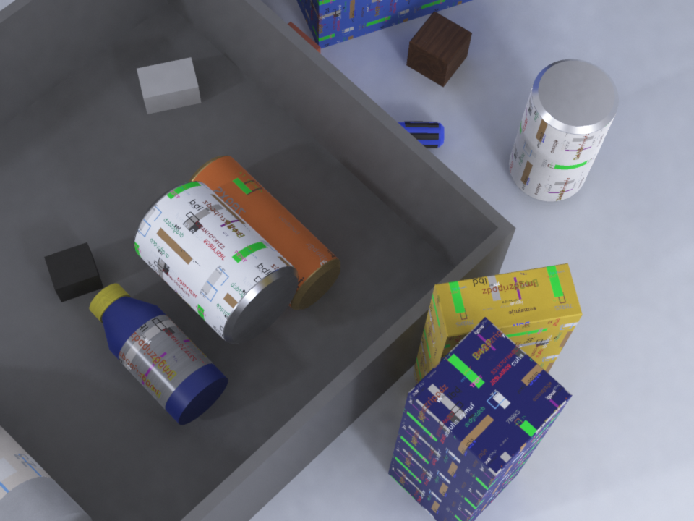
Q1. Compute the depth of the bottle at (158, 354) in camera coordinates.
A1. 86.1 cm

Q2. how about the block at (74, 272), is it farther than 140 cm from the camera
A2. No

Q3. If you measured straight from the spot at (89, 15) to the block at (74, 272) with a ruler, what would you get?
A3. 22.2 cm

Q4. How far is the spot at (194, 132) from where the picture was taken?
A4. 99.2 cm

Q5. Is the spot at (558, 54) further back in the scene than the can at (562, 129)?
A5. Yes

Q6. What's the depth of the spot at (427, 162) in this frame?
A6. 85.3 cm

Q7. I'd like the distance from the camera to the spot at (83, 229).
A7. 95.3 cm

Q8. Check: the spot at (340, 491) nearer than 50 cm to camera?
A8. No

